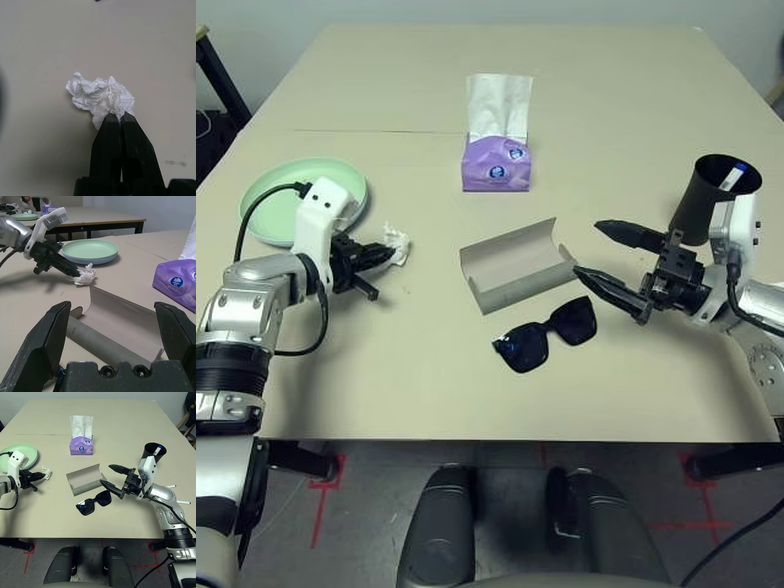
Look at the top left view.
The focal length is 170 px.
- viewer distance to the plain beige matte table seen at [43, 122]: 148mm
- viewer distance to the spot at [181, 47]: 187mm
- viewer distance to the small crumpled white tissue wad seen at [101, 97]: 121mm
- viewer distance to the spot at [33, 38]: 197mm
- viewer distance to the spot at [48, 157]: 133mm
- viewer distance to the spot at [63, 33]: 201mm
